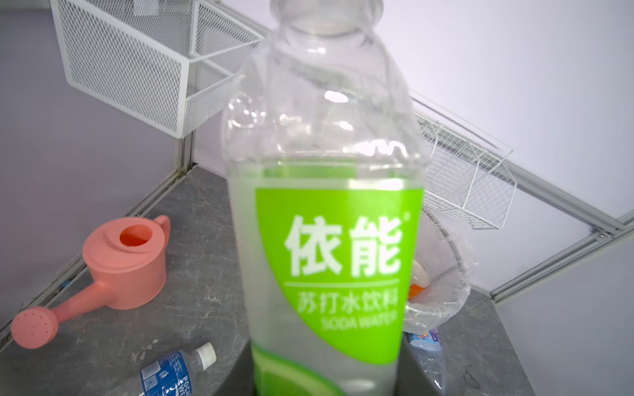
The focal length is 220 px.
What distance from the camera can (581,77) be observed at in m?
0.447

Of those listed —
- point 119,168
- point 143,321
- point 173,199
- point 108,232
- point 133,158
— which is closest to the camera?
point 108,232

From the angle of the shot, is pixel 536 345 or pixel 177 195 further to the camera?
pixel 536 345

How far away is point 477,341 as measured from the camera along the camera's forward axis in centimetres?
65.5

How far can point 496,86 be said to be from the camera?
18.70 inches

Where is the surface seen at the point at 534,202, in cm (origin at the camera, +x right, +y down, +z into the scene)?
(60.3, 2.0, 62.3)

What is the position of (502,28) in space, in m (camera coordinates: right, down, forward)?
(0.346, -0.296, 0.421)

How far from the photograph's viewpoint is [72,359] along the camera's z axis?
0.318 metres

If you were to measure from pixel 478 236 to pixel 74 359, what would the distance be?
956mm

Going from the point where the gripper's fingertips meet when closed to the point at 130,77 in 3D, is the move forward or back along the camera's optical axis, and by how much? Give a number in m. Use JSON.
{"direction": "forward", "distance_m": 0.180}

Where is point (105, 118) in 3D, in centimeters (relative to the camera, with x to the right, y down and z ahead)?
(-36.8, -12.4, 38.2)

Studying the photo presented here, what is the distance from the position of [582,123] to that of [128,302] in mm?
958

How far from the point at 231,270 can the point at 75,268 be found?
0.266 metres

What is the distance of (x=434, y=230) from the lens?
42.2 cm

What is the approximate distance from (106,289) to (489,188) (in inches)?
33.80

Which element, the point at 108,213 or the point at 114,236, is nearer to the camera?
the point at 114,236

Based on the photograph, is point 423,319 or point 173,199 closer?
point 423,319

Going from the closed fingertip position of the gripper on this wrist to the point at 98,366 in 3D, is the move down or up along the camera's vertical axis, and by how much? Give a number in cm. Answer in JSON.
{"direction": "down", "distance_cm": 18.3}

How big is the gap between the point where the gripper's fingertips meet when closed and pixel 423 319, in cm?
24.2

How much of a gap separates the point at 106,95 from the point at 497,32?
0.655 metres

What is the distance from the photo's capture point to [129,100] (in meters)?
0.286

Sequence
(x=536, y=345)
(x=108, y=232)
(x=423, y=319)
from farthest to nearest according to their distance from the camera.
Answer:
(x=536, y=345), (x=108, y=232), (x=423, y=319)

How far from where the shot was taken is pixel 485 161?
565 millimetres

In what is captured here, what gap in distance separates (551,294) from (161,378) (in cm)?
102.0

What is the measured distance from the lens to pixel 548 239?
0.680m

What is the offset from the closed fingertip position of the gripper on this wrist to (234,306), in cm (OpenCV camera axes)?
(-17.3, 16.1, 35.4)

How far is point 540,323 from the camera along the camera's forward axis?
2.268 ft
